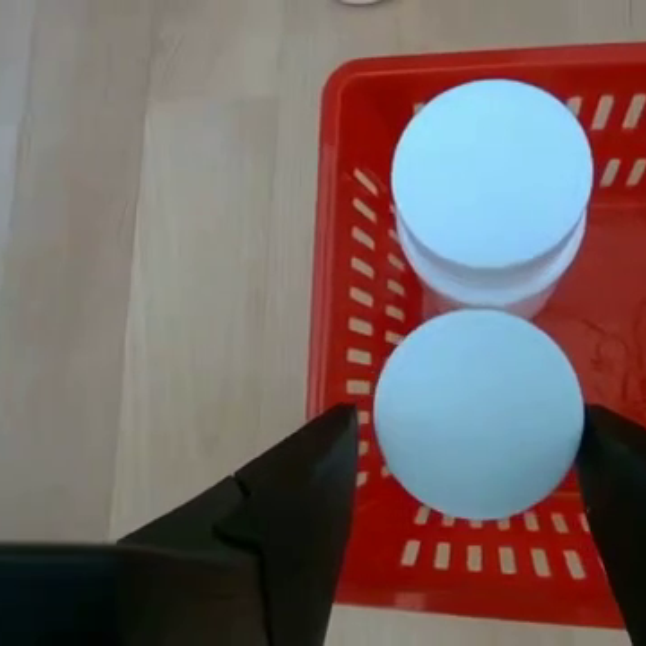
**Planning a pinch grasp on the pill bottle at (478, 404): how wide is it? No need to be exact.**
The pill bottle at (478, 404): about 3 cm.

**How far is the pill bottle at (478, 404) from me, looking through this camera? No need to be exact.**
Depth: 9 cm.

